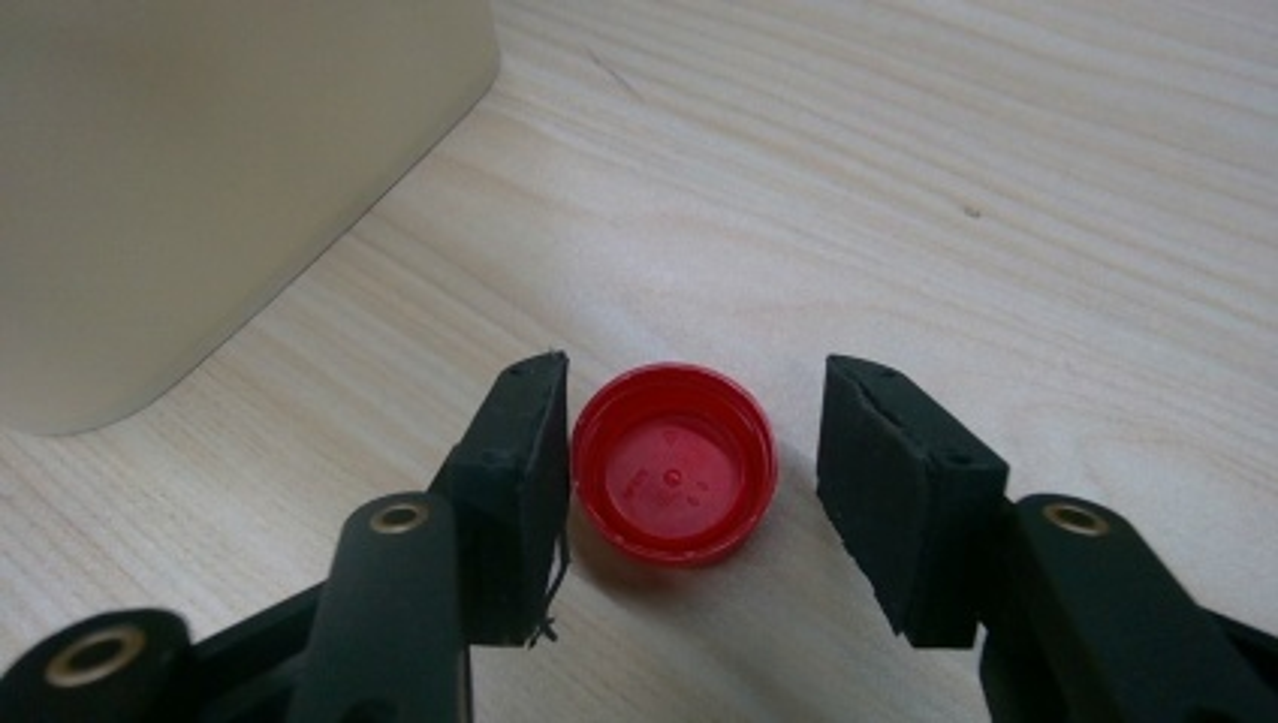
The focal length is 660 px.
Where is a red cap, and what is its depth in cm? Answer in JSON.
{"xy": [673, 435], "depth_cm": 11.5}
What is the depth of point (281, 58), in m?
0.11
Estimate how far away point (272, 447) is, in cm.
12.0
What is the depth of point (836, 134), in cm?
15.2
